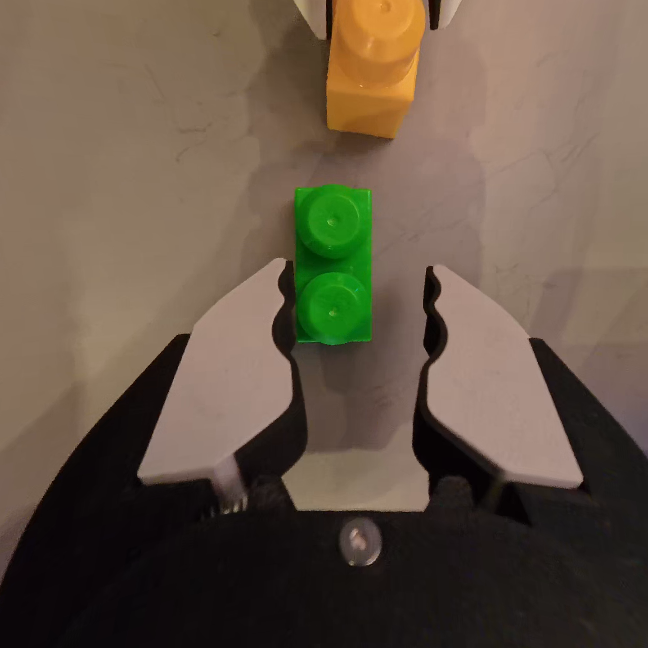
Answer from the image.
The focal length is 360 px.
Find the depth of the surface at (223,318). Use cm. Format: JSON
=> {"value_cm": 10.1}
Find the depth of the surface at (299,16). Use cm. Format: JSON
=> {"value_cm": 14.9}
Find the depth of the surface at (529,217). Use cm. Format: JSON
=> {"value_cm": 15.9}
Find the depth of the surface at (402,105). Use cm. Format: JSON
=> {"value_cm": 12.2}
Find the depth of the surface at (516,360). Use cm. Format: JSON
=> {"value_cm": 8.2}
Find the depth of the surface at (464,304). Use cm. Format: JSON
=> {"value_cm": 10.0}
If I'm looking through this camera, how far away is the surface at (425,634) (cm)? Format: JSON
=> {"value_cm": 4.5}
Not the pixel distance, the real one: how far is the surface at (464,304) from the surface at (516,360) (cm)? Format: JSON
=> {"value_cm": 2.3}
